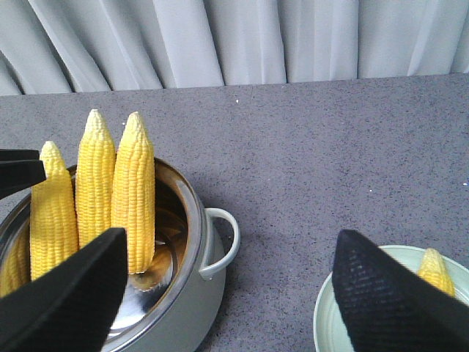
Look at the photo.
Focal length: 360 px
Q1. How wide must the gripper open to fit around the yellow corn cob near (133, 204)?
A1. about 4.4 cm

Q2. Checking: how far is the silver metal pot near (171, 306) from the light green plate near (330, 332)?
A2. about 18.4 cm

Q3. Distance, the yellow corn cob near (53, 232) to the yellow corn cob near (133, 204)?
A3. about 9.3 cm

